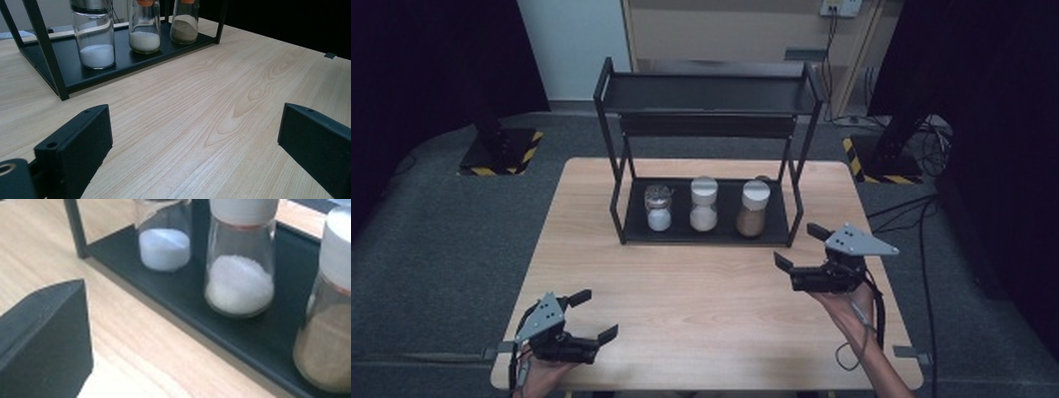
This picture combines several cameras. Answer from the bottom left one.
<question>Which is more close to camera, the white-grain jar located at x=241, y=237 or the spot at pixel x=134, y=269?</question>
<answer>The white-grain jar located at x=241, y=237</answer>
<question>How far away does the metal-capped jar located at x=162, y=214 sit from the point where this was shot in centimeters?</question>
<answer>~41.3cm</answer>
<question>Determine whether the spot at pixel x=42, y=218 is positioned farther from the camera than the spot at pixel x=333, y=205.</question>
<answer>No</answer>
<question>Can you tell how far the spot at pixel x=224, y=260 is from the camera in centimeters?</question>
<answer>~35.7cm</answer>
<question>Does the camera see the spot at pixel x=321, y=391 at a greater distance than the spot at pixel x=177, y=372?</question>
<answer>No</answer>
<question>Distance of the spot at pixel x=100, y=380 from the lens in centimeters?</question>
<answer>~37.5cm</answer>
